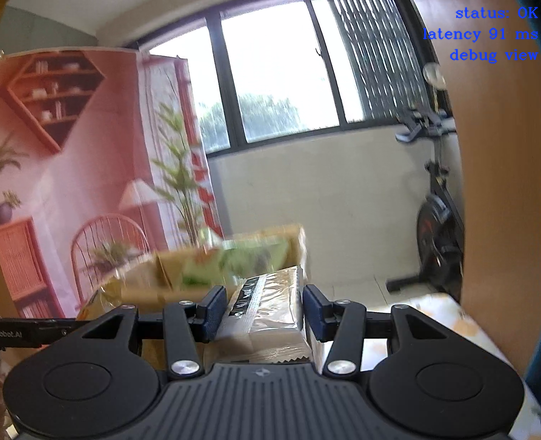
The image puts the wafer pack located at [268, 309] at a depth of 0.12 m.
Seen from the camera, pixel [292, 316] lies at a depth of 0.11 m.
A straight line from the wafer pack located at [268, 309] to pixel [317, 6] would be 2.20 m long.
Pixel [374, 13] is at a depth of 1.45 m.
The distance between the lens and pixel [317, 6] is 1.52 m.
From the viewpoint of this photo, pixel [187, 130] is 1.43 m away.
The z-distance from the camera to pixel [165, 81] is 1.30 m.
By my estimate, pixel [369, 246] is 1.64 m from the camera.
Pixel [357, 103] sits 1.63 m from the camera.
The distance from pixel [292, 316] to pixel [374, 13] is 2.23 m.
